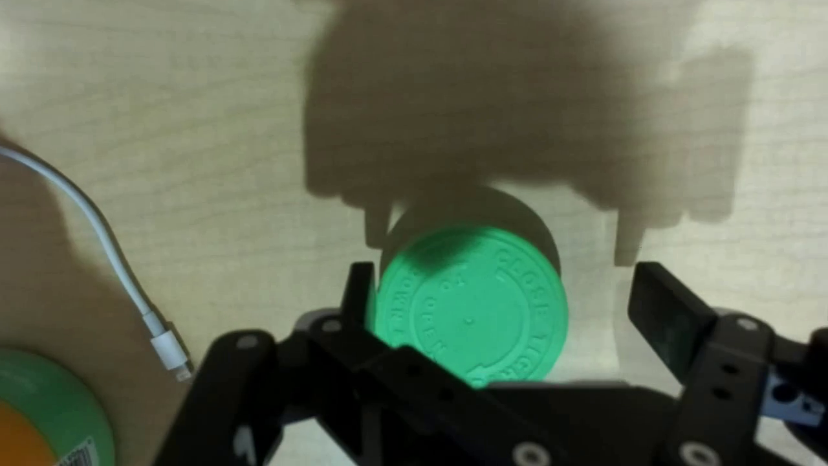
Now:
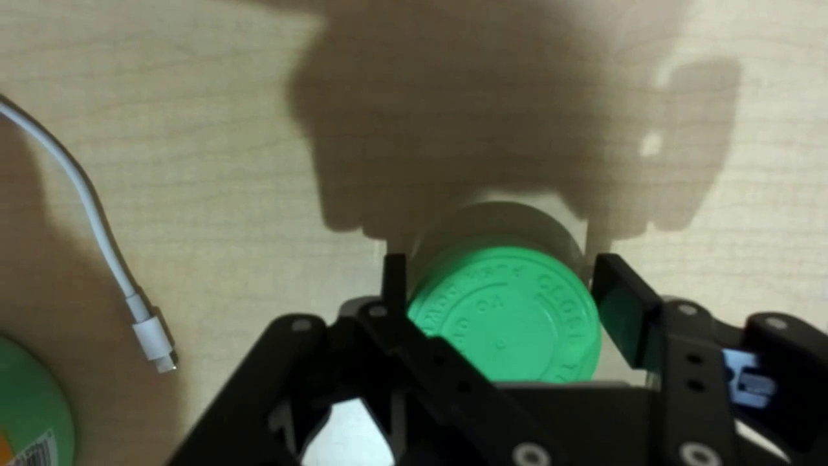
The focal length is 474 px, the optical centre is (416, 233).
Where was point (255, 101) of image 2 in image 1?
[233, 127]
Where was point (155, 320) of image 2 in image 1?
[170, 333]
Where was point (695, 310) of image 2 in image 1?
on the gripper
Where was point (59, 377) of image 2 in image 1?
[95, 391]
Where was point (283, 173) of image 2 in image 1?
[266, 189]
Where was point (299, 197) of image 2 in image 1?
[282, 210]
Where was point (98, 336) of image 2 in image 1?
[124, 352]
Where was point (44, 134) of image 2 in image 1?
[61, 178]
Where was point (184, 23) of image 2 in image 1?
[165, 66]
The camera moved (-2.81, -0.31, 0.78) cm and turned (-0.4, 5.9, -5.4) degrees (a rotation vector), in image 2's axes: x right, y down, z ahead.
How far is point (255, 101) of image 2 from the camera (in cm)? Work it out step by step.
Match in image 1: (233, 127)
Lens distortion: small
Without the rotation = (233, 127) rotated by (0.4, -5.9, 5.4) degrees = (186, 99)
Shift in x = 186 − 255 = -69 px
Pixels from centre = 186 − 416 = -230 px
Depth = (focal length × move right − pixels from centre × move ahead) ÷ shift = (474 × (-2.81) − (-230) × 0.78) ÷ (-69) = (-1331.94 − (-179.4)) ÷ (-69) = -1152.54 ÷ (-69) = 16.7 cm
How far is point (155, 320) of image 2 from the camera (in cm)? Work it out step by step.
Match in image 1: (170, 333)
Lens distortion: small
Without the rotation = (170, 333) rotated by (0.4, -5.9, 5.4) degrees = (96, 308)
Shift in x = 96 − 155 = -59 px
Pixels from centre = 96 − 416 = -320 px
Depth = (focal length × move right − pixels from centre × move ahead) ÷ shift = (474 × (-2.81) − (-320) × 0.78) ÷ (-59) = (-1331.94 − (-249.6)) ÷ (-59) = -1082.34 ÷ (-59) = 18.3 cm
